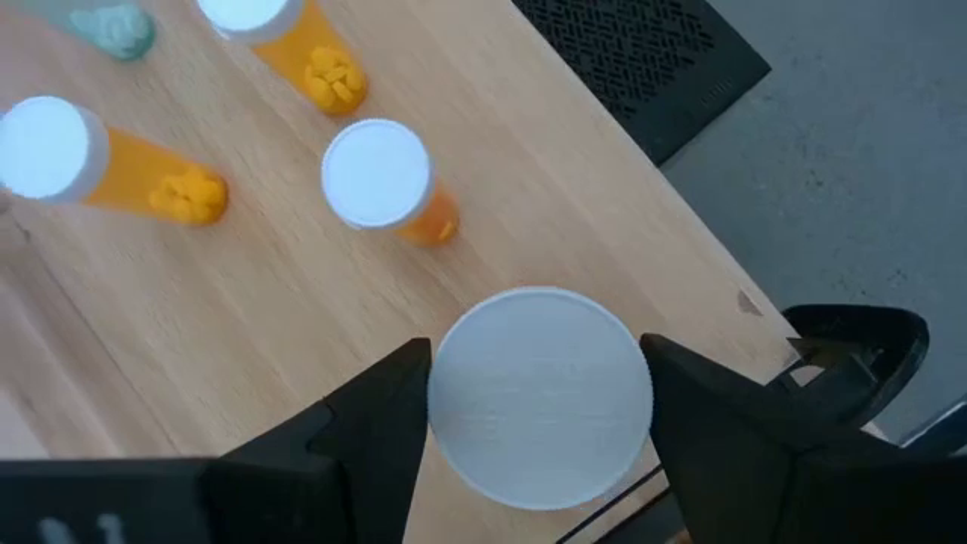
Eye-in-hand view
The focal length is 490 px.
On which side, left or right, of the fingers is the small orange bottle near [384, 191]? left
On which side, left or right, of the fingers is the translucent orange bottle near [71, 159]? left
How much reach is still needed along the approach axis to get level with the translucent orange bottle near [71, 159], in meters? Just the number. 0.030
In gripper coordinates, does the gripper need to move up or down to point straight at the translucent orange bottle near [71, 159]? up
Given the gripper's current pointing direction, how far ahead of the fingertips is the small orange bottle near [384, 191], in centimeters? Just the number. 2.0
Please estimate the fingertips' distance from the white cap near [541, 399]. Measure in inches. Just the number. 0.7
